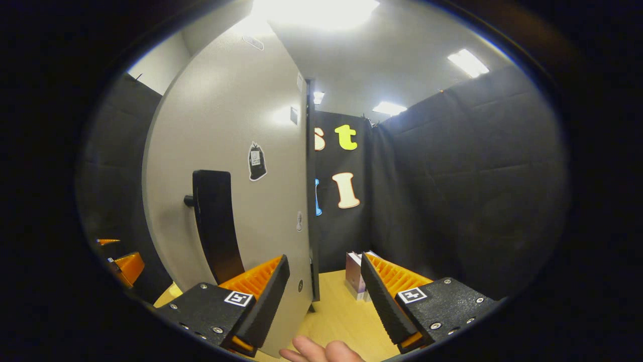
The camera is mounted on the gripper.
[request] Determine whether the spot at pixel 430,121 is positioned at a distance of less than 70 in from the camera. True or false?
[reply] true
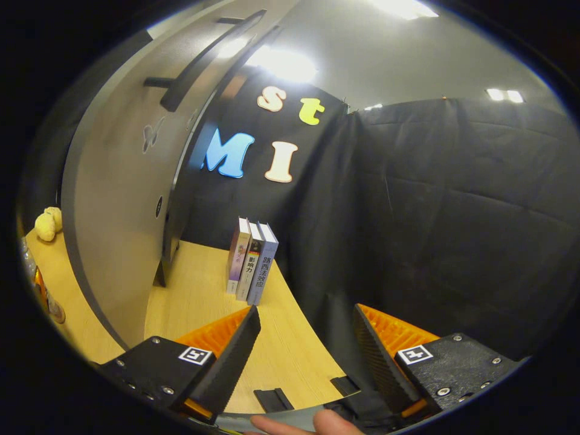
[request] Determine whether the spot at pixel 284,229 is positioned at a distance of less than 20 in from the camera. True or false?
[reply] false
